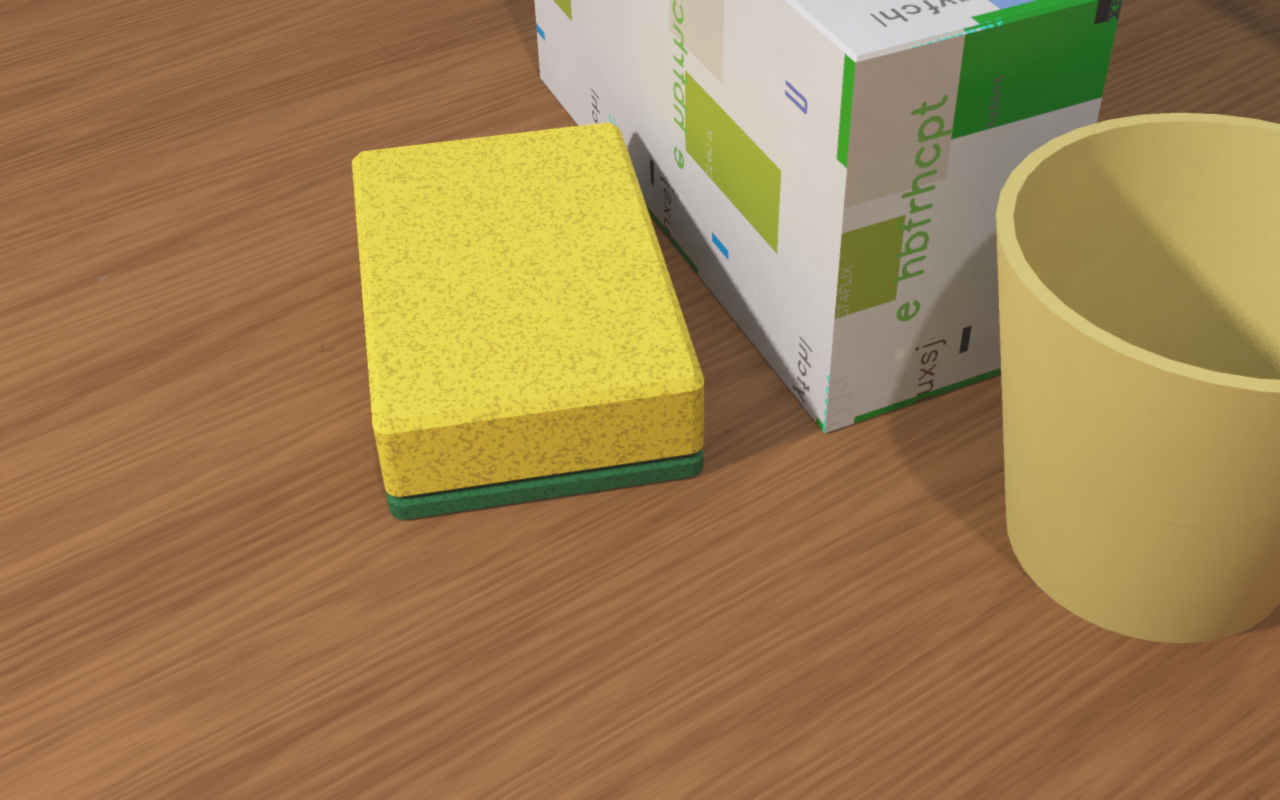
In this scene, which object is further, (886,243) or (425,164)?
(425,164)

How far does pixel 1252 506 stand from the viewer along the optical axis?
0.830 ft

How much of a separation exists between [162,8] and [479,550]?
27.4cm

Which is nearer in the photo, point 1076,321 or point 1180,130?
point 1076,321

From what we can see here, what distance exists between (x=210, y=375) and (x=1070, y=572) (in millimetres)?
201

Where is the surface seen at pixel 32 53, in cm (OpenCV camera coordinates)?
(-19.3, -11.0, 47.4)

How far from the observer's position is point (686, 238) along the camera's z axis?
1.243 feet

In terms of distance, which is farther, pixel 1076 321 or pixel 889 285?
pixel 889 285

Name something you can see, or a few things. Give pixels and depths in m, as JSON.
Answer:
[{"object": "sponge", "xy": [520, 323], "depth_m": 0.323}]

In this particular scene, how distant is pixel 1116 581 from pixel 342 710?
0.148m

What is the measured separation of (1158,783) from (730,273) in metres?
0.153

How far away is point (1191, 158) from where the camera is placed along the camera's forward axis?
29.2 cm

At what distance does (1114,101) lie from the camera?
438 mm

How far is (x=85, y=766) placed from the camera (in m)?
0.274

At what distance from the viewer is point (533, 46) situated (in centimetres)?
47.0

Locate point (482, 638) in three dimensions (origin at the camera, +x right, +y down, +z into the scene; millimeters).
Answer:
(-31, 47, 294)

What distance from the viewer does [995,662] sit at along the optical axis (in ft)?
0.941

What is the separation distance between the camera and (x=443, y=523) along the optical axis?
31.7 centimetres
